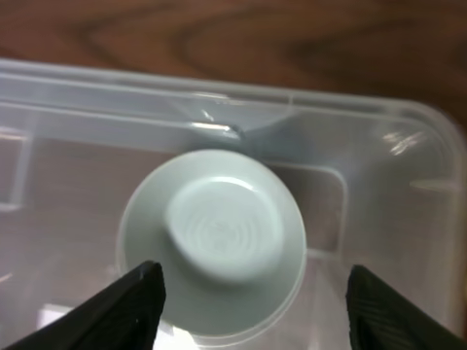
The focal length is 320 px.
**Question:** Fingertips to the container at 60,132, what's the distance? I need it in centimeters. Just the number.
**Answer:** 25

